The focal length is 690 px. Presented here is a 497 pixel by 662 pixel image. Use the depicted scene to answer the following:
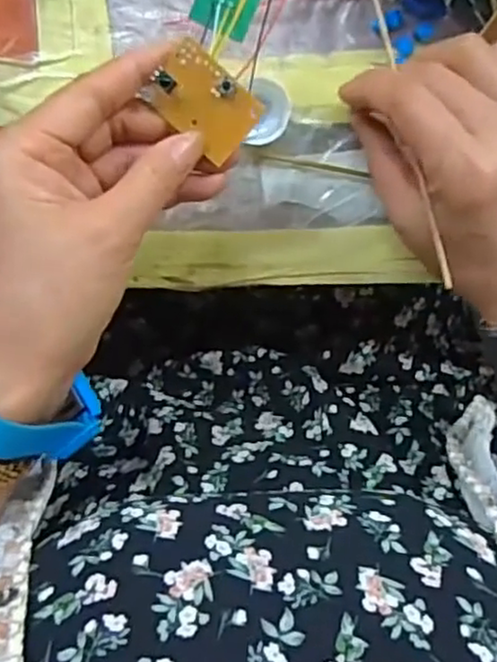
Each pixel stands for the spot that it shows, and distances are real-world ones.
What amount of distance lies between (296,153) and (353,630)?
219 millimetres

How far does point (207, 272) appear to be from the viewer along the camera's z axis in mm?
345

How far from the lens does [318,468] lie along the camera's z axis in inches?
13.17

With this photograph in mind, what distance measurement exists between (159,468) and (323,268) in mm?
128

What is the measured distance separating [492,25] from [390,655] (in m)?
0.277

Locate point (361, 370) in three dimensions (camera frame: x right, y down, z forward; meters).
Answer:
(0.069, 0.023, 0.414)

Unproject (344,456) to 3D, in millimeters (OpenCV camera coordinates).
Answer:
(49, 63, 352)

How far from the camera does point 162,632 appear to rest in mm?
208

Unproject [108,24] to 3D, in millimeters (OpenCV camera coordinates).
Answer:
(-66, -146, 322)

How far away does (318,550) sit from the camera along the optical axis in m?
0.239

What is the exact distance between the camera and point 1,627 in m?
0.210

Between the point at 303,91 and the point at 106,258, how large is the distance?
0.487 feet

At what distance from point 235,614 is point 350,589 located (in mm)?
39

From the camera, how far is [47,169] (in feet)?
0.801

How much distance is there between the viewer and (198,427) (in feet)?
1.182

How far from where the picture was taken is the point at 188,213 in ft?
1.107

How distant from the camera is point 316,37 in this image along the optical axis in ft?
1.082

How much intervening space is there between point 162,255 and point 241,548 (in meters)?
0.158
